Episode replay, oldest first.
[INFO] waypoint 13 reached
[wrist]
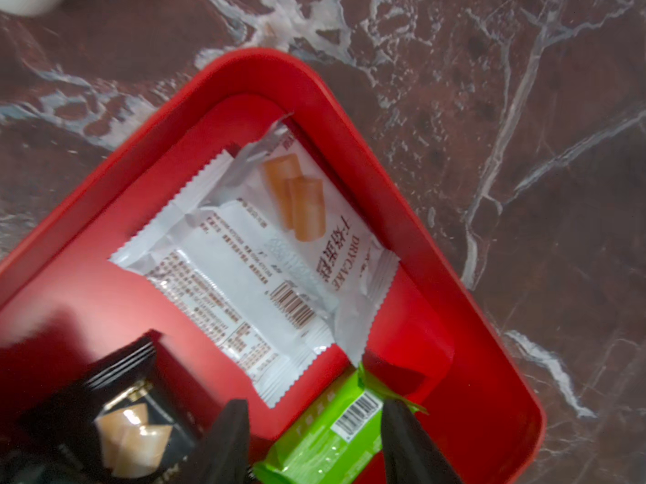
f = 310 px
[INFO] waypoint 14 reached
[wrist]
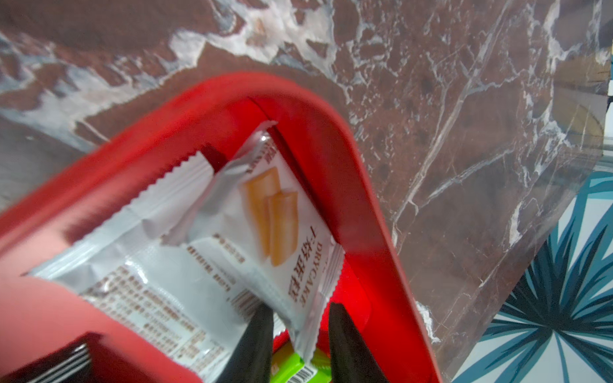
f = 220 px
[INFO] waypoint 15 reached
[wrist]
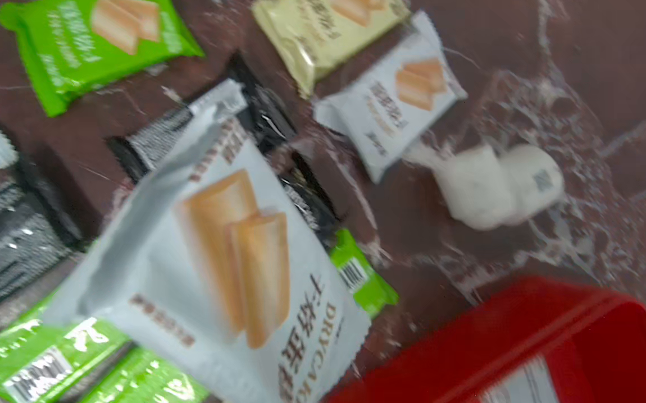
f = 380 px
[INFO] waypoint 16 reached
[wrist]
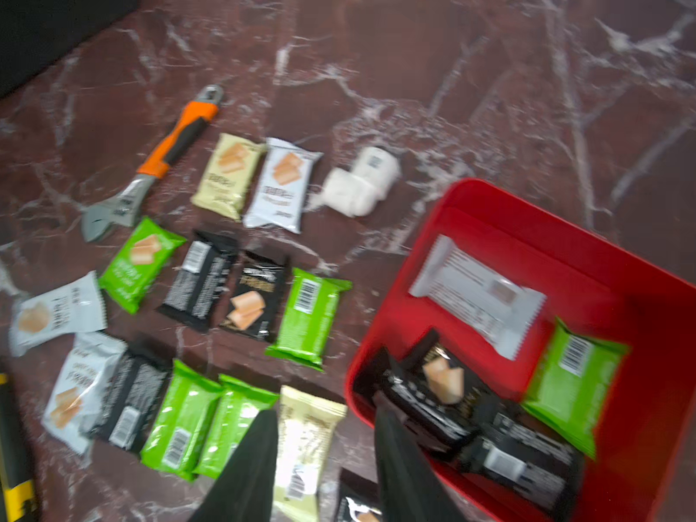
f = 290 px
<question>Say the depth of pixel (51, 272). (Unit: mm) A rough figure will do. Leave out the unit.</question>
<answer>284</answer>
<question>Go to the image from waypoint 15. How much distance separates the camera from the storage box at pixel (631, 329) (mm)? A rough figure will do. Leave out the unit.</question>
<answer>230</answer>
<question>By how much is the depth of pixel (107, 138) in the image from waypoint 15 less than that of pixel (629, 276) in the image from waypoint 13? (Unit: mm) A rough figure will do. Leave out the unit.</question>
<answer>46</answer>
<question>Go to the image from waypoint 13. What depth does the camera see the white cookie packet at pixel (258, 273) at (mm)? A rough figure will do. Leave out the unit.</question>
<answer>126</answer>
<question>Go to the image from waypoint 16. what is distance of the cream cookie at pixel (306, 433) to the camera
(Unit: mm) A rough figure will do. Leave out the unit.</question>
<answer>237</answer>
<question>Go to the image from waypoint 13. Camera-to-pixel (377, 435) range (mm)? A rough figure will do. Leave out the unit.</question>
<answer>164</answer>
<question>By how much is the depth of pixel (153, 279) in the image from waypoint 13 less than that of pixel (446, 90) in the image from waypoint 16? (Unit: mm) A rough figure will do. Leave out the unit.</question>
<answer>196</answer>
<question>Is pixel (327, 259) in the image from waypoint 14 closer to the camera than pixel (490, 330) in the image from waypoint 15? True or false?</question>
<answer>true</answer>
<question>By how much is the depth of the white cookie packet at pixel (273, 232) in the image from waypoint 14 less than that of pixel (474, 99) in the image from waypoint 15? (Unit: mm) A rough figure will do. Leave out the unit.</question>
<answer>182</answer>
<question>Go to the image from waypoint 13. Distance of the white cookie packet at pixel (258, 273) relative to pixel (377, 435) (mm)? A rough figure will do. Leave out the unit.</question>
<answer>106</answer>
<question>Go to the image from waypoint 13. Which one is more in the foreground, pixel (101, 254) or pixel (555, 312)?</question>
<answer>pixel (101, 254)</answer>
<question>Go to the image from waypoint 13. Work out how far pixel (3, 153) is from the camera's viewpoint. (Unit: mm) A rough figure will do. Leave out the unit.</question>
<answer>107</answer>
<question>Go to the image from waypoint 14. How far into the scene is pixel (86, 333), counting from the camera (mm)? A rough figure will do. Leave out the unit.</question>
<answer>84</answer>
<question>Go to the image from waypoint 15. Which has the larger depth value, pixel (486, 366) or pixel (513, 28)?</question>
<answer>pixel (513, 28)</answer>
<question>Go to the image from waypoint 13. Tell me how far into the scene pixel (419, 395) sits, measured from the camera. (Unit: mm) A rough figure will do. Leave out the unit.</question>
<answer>187</answer>
